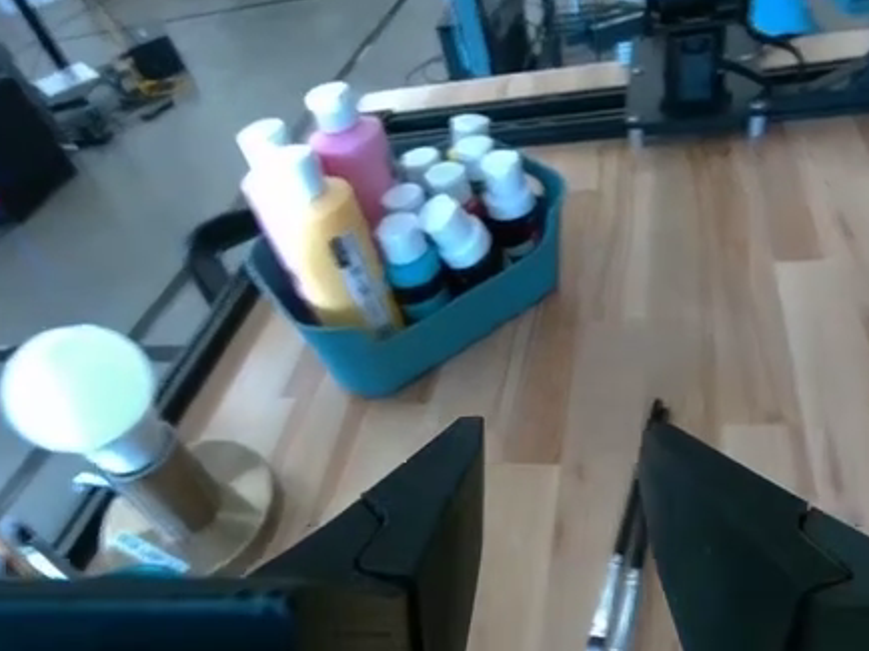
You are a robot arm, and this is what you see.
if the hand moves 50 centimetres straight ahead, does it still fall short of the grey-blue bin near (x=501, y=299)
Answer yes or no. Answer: no
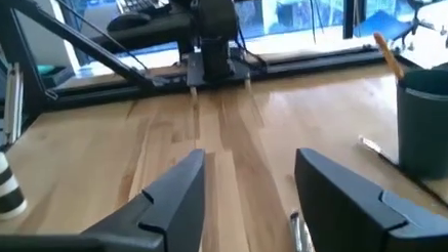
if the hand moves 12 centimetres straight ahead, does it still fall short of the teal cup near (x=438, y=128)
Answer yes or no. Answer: yes
